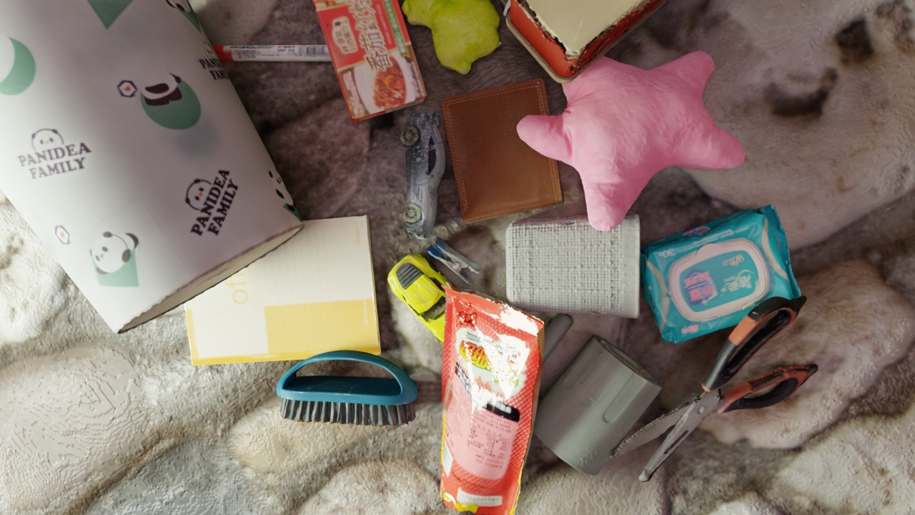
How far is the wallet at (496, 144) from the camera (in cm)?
62.3
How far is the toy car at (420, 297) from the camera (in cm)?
64.7
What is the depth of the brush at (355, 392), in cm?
65.7
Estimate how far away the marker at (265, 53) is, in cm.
64.3
